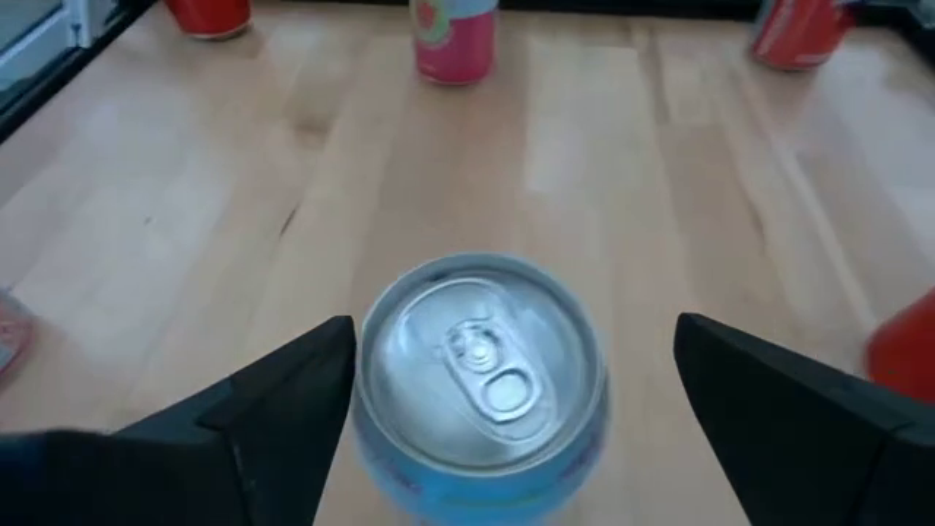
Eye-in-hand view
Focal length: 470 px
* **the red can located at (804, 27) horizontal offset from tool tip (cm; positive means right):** +24.9
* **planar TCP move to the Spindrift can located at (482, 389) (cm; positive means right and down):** [-0.7, +0.3]
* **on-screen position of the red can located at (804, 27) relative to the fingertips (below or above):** above
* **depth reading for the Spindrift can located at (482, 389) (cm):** 9.7
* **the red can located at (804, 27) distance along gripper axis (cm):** 30.2
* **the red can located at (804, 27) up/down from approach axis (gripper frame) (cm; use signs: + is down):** -10.0
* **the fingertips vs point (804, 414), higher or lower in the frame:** higher
